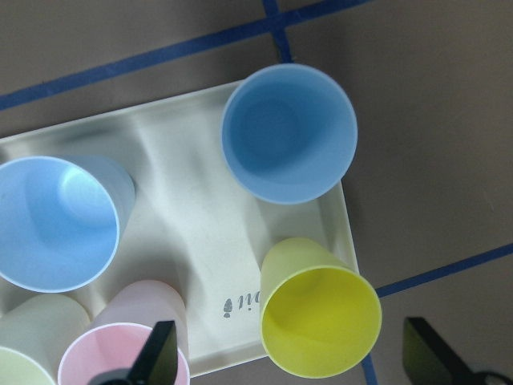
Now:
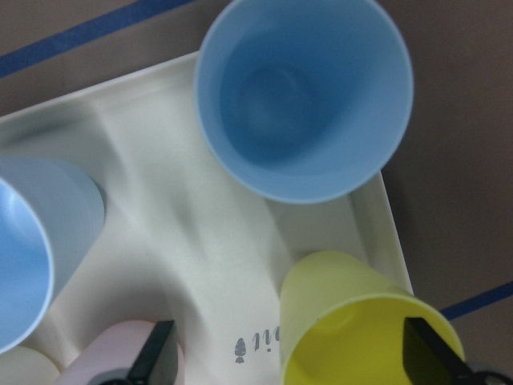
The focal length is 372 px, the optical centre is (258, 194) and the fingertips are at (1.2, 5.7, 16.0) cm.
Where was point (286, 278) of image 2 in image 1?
[266, 256]
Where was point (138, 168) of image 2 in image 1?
[162, 167]
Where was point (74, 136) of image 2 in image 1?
[116, 140]
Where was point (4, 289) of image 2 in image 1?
[65, 250]
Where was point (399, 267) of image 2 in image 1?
[350, 253]
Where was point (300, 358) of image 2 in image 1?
[272, 311]
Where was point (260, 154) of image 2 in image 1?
[256, 164]
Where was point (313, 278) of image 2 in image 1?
[286, 256]
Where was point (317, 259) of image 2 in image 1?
[290, 243]
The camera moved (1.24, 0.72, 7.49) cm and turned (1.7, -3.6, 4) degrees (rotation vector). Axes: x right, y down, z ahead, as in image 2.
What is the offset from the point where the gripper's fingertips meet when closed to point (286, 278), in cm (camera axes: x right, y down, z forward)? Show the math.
Same point in image 1: (266, 256)
Lens distortion: small
Without the rotation = (266, 256) rotated by (-1.7, 3.6, -4) degrees = (294, 266)
Parallax in y = 266 − 278 = -12 px
Pixels from centre = 266 − 194 = 72 px
Depth = (focal length × move down − pixels from centre × move ahead) ÷ parallax = (372 × 0.72 − 72 × 7.49) ÷ (-12) = (267.84 − 539.28) ÷ (-12) = -271.44 ÷ (-12) = 22.6 cm
Right of the camera = (x − centre x) × depth ÷ focal length = (286 − 258) × 22.6 ÷ 372 = 1.7 cm
Down from the camera = (y − centre y) × depth ÷ focal length = (278 − 194) × 22.6 ÷ 372 = 5.1 cm
Offset = (right, down, depth) − fingertips = (1.7, 5.1, 22.6) − (1.2, 5.7, 16.0) = (0.5, -0.6, 6.6) cm
Between the fingers? no
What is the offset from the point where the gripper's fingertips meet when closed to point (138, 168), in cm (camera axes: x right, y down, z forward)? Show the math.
Same point in image 1: (162, 167)
Lens distortion: small
Without the rotation = (162, 167) rotated by (-1.7, 3.6, -4) degrees = (185, 184)
Parallax in x = 185 − 138 = 47 px
Pixels from centre = 185 − 258 = -73 px
Depth = (focal length × move right − pixels from centre × move ahead) ÷ parallax = (372 × 1.24 − (-73) × 7.49) ÷ 47 = (461.28 − (-546.77)) ÷ 47 = 1008.05 ÷ 47 = 21.4 cm
Right of the camera = (x − centre x) × depth ÷ focal length = (138 − 258) × 21.4 ÷ 372 = -6.9 cm
Down from the camera = (y − centre y) × depth ÷ focal length = (168 − 194) × 21.4 ÷ 372 = -1.5 cm
Offset = (right, down, depth) − fingertips = (-6.9, -1.5, 21.4) − (1.2, 5.7, 16.0) = (-8.1, -7.2, 5.4) cm
Between the fingers? no
